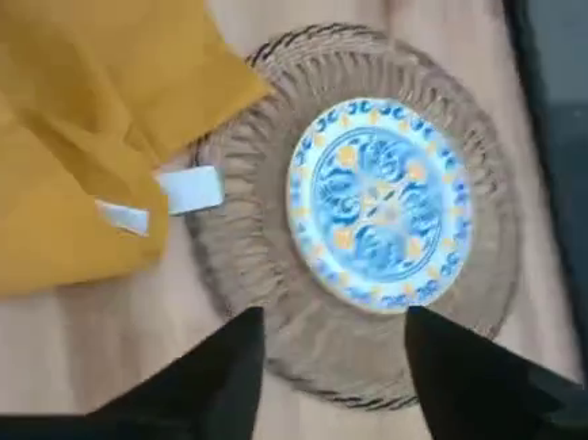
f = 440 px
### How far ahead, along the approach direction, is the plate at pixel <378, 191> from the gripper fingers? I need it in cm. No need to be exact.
33 cm forward.

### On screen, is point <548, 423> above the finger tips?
No.

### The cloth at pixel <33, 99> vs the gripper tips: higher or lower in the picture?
The cloth at pixel <33, 99> is higher in the picture.

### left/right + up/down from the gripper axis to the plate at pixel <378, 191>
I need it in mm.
The gripper should go 72 mm right and 46 mm down.

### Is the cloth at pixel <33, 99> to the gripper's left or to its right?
Confirmed: left.

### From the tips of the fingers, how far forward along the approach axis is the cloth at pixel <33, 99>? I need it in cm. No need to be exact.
The cloth at pixel <33, 99>: 25 cm.

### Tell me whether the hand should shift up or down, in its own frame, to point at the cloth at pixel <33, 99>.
Go up.

